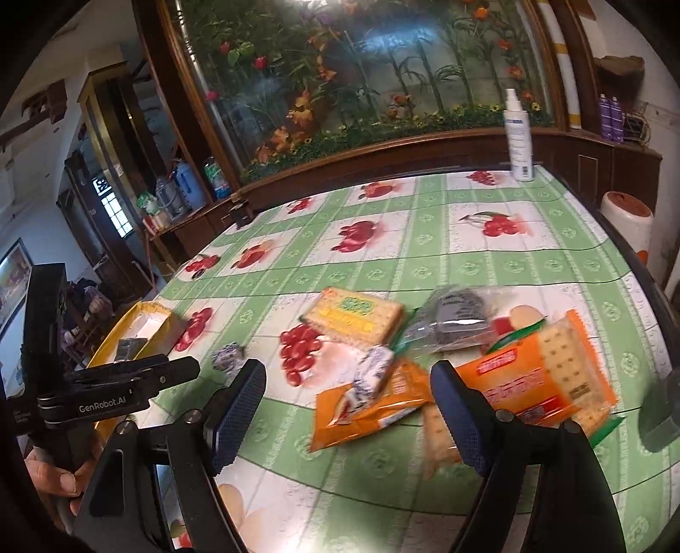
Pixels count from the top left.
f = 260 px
Distance between the yellow label @ <353, 320> and the white spray bottle @ <519, 136> please
420 millimetres
depth check: the yellow label @ <353, 320> vs the white spray bottle @ <519, 136>, which is farther
The white spray bottle
depth check: the orange pouch @ <361, 417> vs the large orange cracker pack @ <548, 379>, which is farther
The orange pouch
